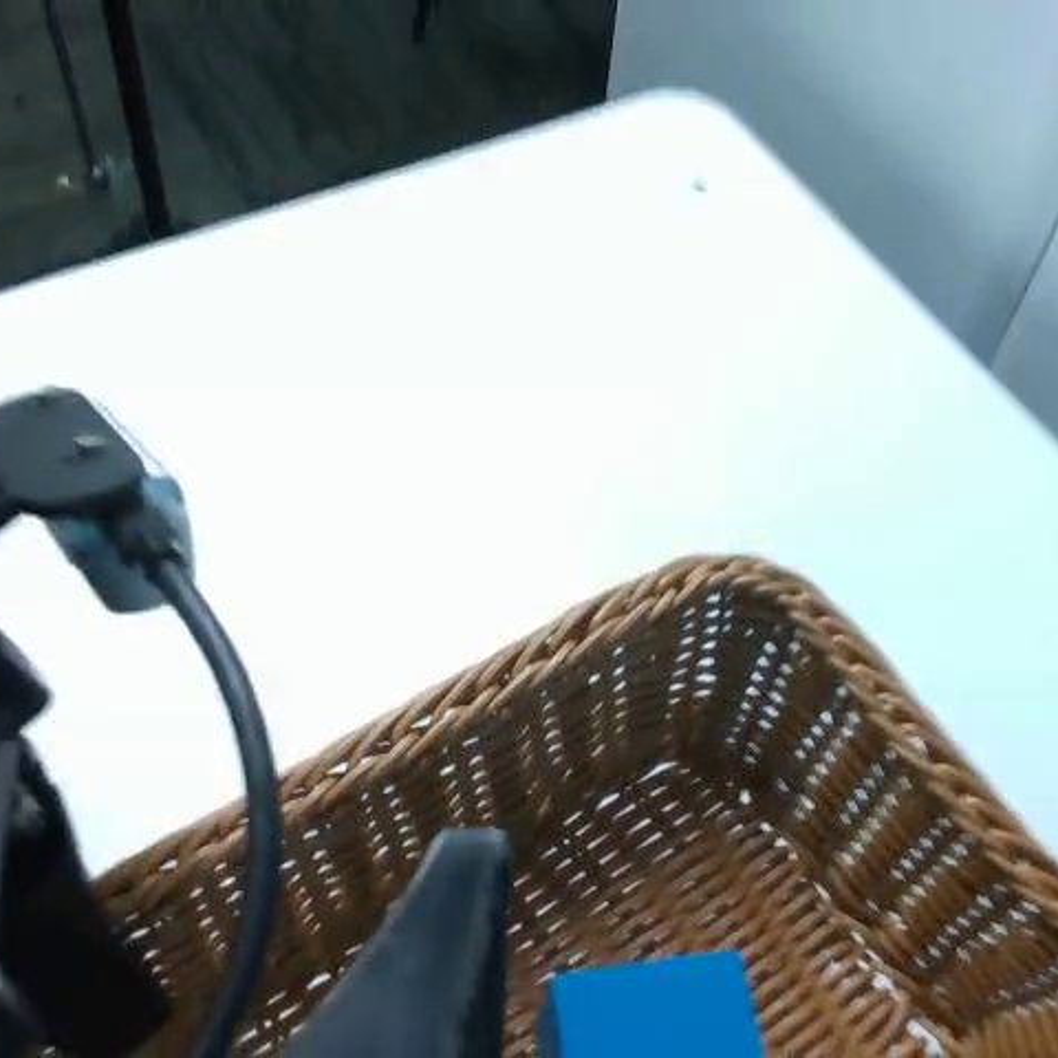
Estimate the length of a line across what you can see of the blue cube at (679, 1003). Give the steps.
Real size ≈ 4.9 cm
Edges: (547, 1003), (752, 1003)
Size in the image = 752 − 547 = 205 px
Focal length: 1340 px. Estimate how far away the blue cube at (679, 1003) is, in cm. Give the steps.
Depth = focal length × real size / size in the image = 1340 × 4.9 / 205 = 32.0 cm
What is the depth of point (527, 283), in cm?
71.2
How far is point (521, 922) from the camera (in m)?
0.491
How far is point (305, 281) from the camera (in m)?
0.694
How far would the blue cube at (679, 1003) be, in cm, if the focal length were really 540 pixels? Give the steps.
Depth = focal length × real size / size in the image = 540 × 4.9 / 205 = 12.9 cm
